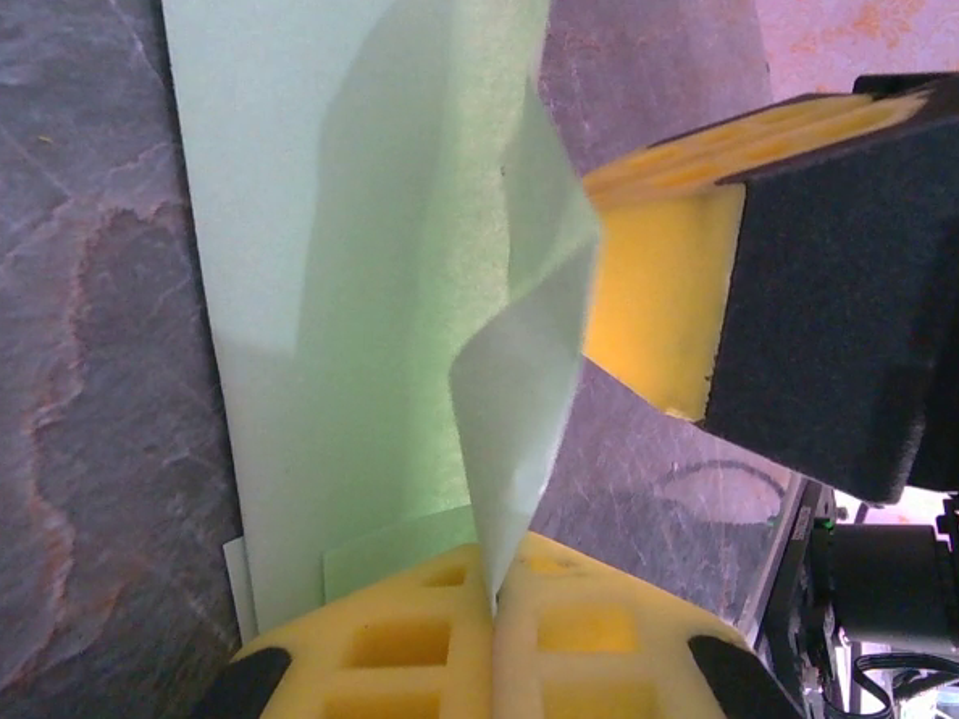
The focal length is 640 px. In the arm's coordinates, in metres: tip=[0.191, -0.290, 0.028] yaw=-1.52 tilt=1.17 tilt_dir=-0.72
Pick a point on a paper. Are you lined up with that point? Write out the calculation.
Paper: pixel (344, 251)
Going straight down, the gripper lands at: (402, 563)
Offset right in the picture ≈ -0.017 m
Offset up in the picture ≈ 0.049 m
Picture right, in the arm's axes = (cos(yaw), sin(yaw)) = (cos(-1.52), sin(-1.52)) = (0.051, -0.999)
Picture up, in the arm's axes = (-sin(yaw), cos(yaw)) = (0.999, 0.051)
Move = offset right × picture right + offset up × picture up = -0.017 × (0.051, -0.999) + 0.049 × (0.999, 0.051) = (0.048, 0.019) m
Target = tip + move = (0.191, -0.290) + (0.048, 0.019) = (0.239, -0.271) m
Distance to move = √(0.048² + 0.019²) = 0.052 m
Lined up (within 0.02 m)? 0.052 ≥ 0.02, so no
